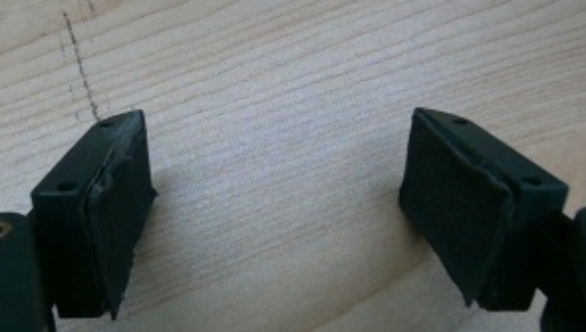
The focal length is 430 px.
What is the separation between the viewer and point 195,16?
129 millimetres

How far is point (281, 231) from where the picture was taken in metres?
0.104

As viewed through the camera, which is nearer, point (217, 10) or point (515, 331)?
point (515, 331)

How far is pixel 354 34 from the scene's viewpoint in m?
0.132

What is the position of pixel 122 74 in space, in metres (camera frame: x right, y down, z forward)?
(-0.049, -0.026, 0.118)

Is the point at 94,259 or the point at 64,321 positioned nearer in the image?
the point at 94,259

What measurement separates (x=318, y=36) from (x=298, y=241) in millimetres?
63

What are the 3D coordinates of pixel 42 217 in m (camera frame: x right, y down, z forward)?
(-0.039, 0.008, 0.064)

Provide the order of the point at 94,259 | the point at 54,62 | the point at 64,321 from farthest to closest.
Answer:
the point at 54,62 > the point at 64,321 > the point at 94,259

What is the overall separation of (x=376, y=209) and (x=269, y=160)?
0.097 feet

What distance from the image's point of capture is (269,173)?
110 mm

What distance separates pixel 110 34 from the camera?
0.404ft

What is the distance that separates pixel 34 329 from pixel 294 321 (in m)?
0.059

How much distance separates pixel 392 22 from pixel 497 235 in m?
0.084

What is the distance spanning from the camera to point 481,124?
0.404 feet

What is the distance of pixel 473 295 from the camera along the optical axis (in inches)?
3.14

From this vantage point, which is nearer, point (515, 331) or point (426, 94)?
point (515, 331)

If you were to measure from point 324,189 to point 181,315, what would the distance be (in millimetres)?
45

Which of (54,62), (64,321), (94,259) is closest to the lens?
(94,259)

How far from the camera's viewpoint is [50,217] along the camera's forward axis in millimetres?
64

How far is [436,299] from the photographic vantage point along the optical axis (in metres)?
0.102

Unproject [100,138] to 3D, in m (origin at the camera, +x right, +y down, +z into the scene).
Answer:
(-0.038, -0.005, 0.081)
